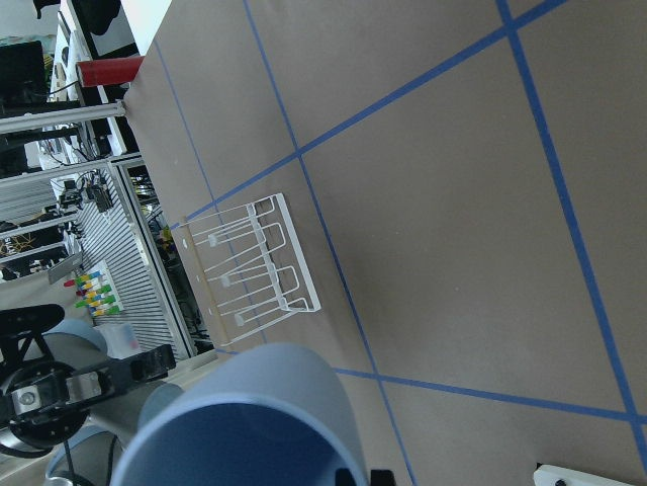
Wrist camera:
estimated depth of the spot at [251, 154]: 84 centimeters.
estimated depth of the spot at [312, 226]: 76 centimeters.
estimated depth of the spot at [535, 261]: 46 centimeters.
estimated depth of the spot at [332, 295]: 78 centimeters.
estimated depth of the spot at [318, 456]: 19 centimeters.
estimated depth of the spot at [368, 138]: 60 centimeters.
